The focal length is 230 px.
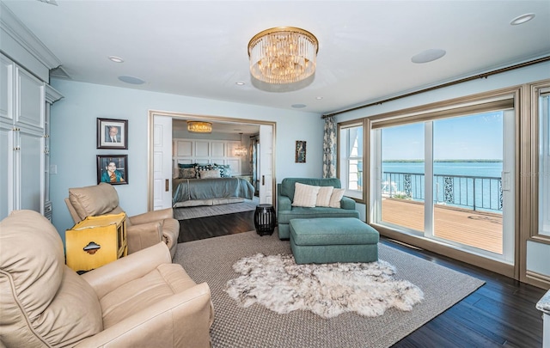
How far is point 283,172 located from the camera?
5082 mm

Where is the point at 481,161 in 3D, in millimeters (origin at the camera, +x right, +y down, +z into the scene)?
(2791, -174, 3086)

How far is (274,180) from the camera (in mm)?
4949

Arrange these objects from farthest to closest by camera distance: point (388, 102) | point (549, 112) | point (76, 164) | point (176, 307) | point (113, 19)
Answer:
point (388, 102) > point (76, 164) > point (549, 112) > point (113, 19) > point (176, 307)

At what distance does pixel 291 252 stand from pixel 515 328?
2.19m

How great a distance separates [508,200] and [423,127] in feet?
4.85

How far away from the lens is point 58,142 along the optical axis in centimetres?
329

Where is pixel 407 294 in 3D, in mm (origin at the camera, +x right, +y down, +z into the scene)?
(1286, 1165, 2213)

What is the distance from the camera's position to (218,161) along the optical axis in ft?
29.4

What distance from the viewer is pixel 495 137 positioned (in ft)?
9.64

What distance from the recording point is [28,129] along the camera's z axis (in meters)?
2.23

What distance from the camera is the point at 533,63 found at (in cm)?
242

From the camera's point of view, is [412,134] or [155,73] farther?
[412,134]

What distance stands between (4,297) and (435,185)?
4350mm

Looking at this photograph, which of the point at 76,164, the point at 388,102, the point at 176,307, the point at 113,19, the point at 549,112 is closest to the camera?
the point at 176,307

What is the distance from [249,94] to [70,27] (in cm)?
237

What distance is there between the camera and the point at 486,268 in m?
2.81

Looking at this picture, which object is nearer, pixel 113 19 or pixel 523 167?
pixel 113 19

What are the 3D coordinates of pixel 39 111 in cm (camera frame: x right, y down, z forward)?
(-251, -67, 244)

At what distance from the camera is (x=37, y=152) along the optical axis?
7.97ft

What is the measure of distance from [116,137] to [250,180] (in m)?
5.69

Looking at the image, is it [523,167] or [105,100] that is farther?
[105,100]

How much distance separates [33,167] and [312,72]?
2951mm
